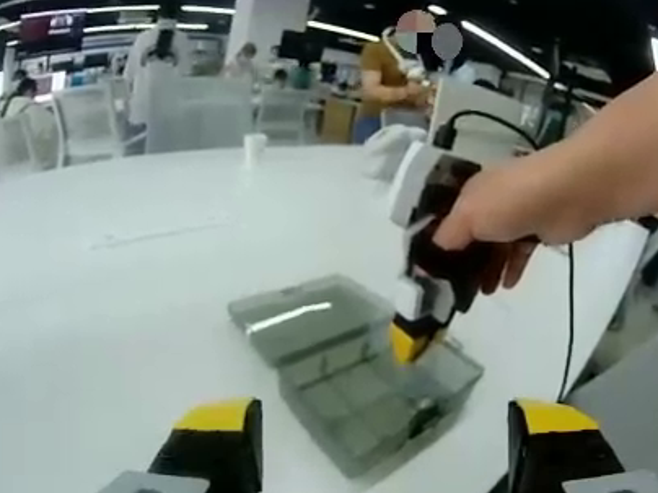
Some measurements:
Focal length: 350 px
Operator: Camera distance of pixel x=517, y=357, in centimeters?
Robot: 37.5cm.
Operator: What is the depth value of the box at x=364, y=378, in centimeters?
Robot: 33.5cm.
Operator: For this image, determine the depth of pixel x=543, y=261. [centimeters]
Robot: 64.4cm.
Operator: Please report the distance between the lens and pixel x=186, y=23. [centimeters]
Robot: 420.3cm.
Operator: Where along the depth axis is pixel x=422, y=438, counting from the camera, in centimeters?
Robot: 27.0cm.
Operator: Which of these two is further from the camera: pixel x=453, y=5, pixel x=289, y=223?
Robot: Pixel x=453, y=5.
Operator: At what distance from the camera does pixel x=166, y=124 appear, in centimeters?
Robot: 111.6cm.
